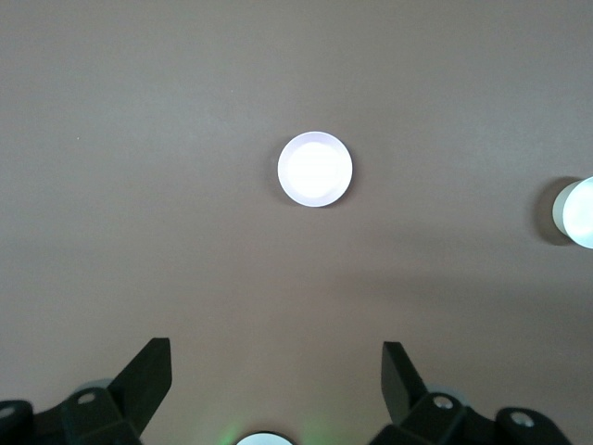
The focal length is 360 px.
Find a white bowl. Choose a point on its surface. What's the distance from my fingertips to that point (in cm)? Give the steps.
Where the fingertips would meet: at (276, 362), depth ≈ 16.4 cm
White bowl: at (313, 162), depth ≈ 61.4 cm
Ahead = object depth - fingertip depth = 61.4 - 16.4 = 45.0 cm
Right of the fingertips ≈ 3.5 cm
Down from the fingertips ≈ -17.1 cm
Distance = √(ahead² + right² + down²) = √(45.0² + 3.5² + (-17.1)²) = 48.3 cm
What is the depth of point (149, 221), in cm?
64.5
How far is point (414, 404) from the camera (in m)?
0.11
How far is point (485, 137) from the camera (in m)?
0.60
